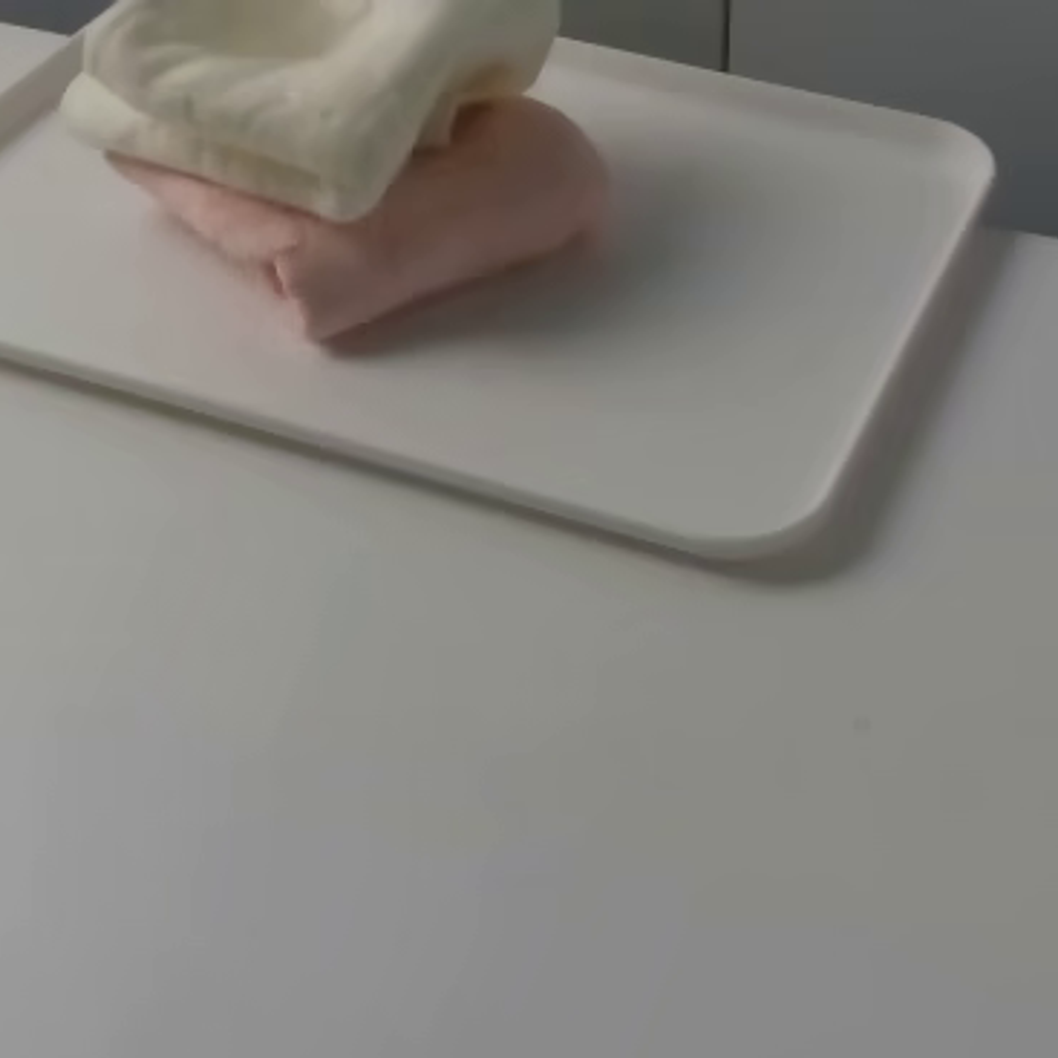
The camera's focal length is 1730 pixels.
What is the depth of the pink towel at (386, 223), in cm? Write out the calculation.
Physical span ≈ 13.9 cm
Opposite edges: (216, 248), (607, 191)
Span in pixels = √((607 - 216)² + (248 - 191)²) = 395 px
Distance = focal length × physical span / span in pixels = 1730 × 13.9 / 395 = 60.9 cm
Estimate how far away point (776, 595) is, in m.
0.517
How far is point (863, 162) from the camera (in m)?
0.679
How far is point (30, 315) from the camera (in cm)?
60.0
